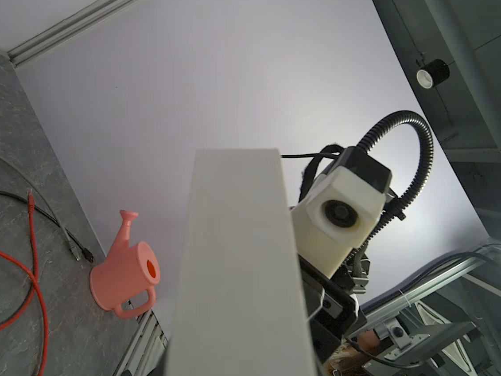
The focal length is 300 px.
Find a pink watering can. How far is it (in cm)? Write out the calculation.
Location: (125, 274)
Opposite edges: (107, 255), (159, 281)
Size in the image = √((159 - 107)² + (281 - 255)²) = 58 px
Physical size ≈ 12.7 cm
Depth = focal length · physical size / size in the image = 300 · 12.7 / 58 = 65.7 cm
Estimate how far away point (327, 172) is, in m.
0.19
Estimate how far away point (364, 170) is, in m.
0.17
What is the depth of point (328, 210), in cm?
17.3
